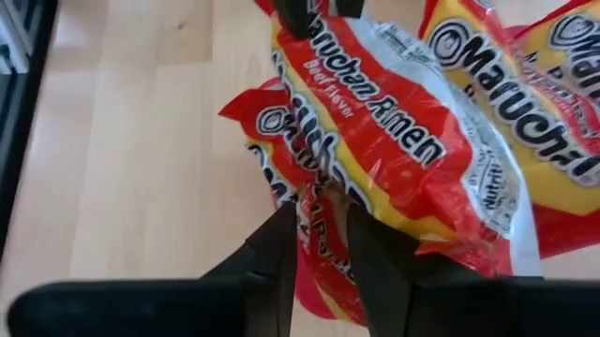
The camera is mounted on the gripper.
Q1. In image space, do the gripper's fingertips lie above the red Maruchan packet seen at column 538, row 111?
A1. no

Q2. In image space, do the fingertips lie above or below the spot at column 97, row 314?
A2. above

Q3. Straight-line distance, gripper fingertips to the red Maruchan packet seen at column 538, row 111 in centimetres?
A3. 10.0

